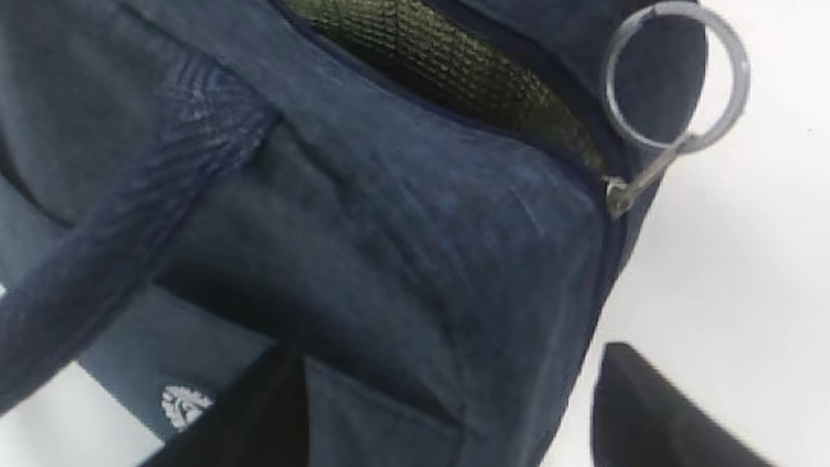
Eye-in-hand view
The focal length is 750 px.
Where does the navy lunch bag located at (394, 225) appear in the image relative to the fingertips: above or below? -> above
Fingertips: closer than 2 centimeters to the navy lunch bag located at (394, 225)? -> no
